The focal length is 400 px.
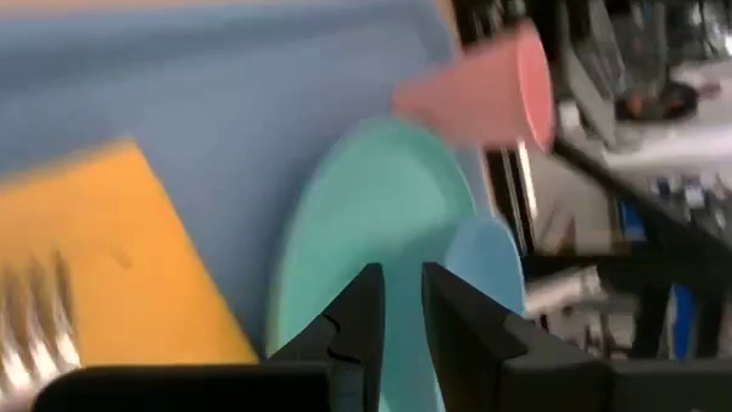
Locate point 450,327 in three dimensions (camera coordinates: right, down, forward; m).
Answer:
(0.017, 0.025, 0.081)

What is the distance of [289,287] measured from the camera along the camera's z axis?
0.196 metres

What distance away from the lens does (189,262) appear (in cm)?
17.2

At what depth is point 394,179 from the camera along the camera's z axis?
0.942 feet

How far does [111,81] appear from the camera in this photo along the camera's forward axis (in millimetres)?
155

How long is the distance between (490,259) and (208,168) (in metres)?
0.191

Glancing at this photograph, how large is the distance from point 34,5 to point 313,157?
142 mm

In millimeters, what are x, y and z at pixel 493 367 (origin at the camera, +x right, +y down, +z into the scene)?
(20, 25, 60)

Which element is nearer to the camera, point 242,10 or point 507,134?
point 242,10

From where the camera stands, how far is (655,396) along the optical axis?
36mm

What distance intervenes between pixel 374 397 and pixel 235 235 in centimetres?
14.2

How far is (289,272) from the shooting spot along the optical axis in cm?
19.4

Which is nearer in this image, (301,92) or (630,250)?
(301,92)

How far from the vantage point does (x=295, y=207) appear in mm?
228

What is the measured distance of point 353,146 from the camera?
0.239m

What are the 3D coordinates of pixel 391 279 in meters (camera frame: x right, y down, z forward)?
(0.014, 0.040, 0.217)

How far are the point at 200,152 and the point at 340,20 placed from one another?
13.9cm

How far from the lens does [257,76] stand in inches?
8.33

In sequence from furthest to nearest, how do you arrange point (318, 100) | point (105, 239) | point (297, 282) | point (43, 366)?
point (318, 100)
point (297, 282)
point (105, 239)
point (43, 366)

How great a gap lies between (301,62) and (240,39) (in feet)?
0.148

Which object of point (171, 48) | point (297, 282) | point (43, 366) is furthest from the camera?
point (297, 282)

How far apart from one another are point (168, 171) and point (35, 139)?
4.7 centimetres
